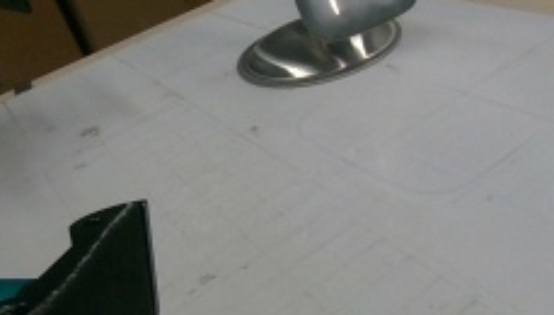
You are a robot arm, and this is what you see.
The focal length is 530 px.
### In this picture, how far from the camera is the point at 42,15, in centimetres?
roughly 189 centimetres

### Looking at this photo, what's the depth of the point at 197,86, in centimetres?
roughly 48 centimetres

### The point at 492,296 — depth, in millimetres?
roughly 211 millimetres

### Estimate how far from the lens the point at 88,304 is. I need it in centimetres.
roughly 7 centimetres

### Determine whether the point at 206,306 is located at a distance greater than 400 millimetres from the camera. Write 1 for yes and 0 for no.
0

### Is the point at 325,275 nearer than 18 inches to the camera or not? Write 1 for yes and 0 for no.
1

